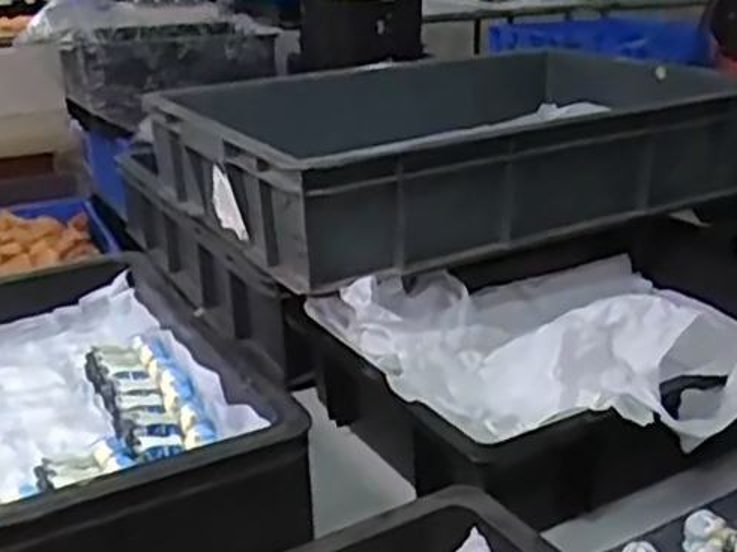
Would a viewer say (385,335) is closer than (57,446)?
No

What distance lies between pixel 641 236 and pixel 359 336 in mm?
370

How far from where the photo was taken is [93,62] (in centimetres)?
230.9

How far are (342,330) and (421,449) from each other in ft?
0.554

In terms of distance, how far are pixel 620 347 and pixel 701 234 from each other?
0.273 metres

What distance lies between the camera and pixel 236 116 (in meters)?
1.095

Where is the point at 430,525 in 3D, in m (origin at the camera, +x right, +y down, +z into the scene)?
(0.038, 0.154, 0.577)

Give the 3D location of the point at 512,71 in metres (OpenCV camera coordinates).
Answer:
(0.187, -0.266, 1.207)

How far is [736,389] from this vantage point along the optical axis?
2.275 ft

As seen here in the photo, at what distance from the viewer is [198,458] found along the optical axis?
58.5cm

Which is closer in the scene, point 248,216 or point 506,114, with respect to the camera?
point 248,216

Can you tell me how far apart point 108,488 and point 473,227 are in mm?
423

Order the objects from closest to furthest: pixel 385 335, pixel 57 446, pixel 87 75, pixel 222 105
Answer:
pixel 57 446 < pixel 385 335 < pixel 222 105 < pixel 87 75

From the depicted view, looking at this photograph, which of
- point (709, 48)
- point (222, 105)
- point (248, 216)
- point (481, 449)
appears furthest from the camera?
point (709, 48)

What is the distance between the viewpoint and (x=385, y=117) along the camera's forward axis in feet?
3.677

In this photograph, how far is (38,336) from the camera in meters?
0.897

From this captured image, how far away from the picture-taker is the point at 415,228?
82.3 centimetres

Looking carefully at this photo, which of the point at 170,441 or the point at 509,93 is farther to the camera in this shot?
the point at 509,93

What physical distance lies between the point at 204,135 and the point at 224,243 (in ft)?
0.377

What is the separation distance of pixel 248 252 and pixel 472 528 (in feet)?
1.391

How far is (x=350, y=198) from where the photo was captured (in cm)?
78.8

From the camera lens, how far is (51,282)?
35.12 inches

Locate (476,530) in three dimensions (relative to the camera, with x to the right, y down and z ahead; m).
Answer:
(0.066, 0.155, 0.566)
